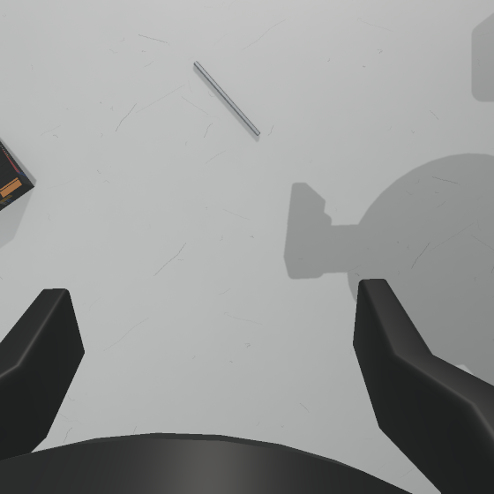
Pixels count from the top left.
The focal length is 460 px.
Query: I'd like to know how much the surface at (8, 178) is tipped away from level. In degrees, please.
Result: 16
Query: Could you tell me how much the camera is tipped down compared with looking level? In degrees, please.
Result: 85
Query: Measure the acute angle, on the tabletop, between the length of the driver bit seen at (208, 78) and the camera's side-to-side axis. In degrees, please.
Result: 48
